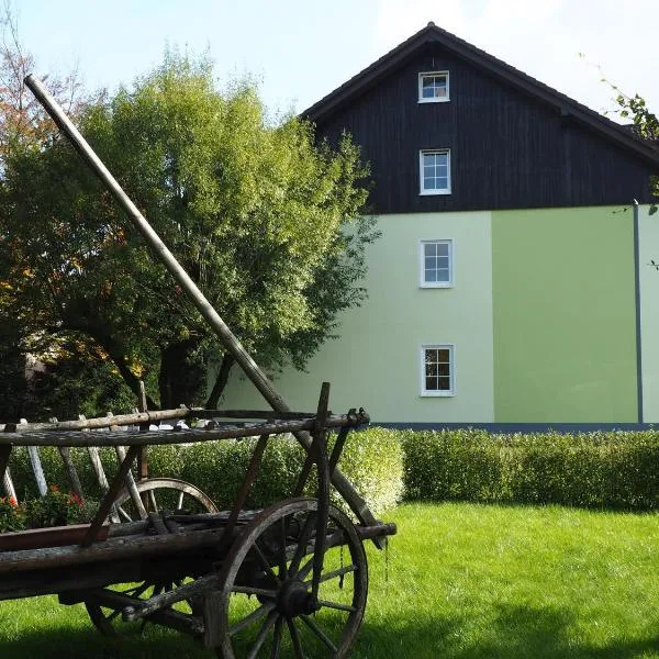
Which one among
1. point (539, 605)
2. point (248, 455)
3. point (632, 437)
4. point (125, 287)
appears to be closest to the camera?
point (539, 605)

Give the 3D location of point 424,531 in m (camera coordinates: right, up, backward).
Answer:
(1.03, -2.19, -9.98)

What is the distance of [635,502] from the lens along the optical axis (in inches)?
487

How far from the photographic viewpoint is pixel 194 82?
20922 millimetres

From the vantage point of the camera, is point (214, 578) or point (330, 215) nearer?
point (214, 578)

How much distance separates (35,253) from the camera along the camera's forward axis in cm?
2103

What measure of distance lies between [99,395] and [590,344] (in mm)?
13834

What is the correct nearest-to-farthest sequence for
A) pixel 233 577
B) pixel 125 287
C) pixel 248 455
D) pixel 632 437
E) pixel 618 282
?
pixel 233 577 → pixel 248 455 → pixel 632 437 → pixel 125 287 → pixel 618 282

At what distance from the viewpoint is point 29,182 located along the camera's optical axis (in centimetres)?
2086

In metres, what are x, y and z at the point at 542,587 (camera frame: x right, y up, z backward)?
(1.71, -2.07, -7.40)

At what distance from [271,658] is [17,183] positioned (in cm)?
1848

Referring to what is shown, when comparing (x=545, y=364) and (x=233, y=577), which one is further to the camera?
(x=545, y=364)

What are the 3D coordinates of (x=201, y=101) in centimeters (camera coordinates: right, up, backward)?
(-286, 509, -2056)

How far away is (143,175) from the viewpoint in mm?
20234

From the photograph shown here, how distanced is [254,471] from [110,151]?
16650mm

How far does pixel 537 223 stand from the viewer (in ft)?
81.3

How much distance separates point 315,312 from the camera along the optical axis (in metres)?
23.3

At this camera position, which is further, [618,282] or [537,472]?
[618,282]

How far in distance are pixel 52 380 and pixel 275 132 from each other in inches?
389

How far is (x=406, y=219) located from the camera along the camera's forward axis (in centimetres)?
2538

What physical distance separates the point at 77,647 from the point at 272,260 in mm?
15582

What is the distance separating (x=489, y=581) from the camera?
7621 millimetres

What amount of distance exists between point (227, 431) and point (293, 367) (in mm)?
20970
